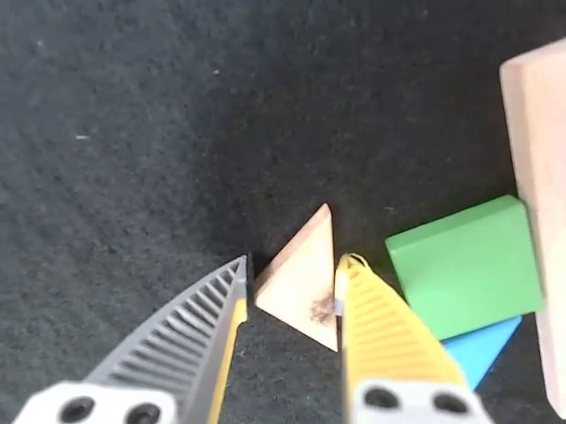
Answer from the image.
The green square at pixel (465,270) is approximately three centimetres in width.
The distance from the camera to the green square at pixel (465,270) comes out to eleven centimetres.
